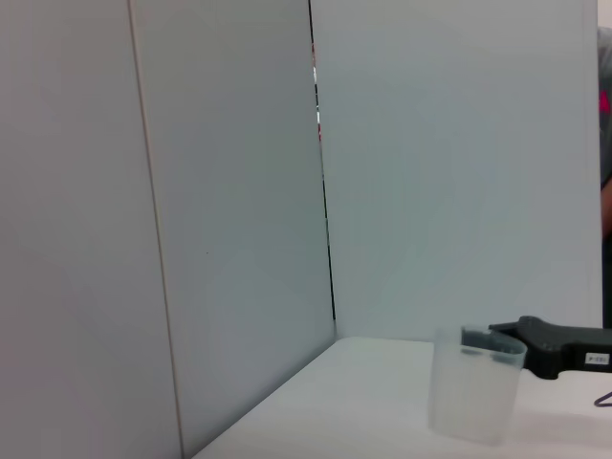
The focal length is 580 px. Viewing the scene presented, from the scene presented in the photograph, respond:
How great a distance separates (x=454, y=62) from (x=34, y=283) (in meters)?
0.63

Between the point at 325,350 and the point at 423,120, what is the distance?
1.296 ft

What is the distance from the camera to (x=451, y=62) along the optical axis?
0.83m

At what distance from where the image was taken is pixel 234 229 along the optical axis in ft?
2.37

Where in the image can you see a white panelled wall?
(230,191)

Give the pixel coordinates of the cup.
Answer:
(475, 383)

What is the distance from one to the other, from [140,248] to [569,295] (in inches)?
23.26

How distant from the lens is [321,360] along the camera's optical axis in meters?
0.89

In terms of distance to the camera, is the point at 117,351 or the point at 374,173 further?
the point at 374,173

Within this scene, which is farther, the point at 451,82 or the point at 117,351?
the point at 451,82

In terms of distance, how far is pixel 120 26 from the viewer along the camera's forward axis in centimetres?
55.6

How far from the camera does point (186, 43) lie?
643mm

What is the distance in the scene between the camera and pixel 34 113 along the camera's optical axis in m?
0.47

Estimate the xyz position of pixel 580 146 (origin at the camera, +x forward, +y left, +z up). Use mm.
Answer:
(780, -373, 113)

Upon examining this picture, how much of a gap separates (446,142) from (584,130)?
18.0 cm

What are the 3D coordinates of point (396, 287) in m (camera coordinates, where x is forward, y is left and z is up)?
(0.930, -0.155, -0.089)

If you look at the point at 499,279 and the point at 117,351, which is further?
the point at 499,279

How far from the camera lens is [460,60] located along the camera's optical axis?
2.707 ft

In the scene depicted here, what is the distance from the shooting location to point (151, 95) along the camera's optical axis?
1.945ft
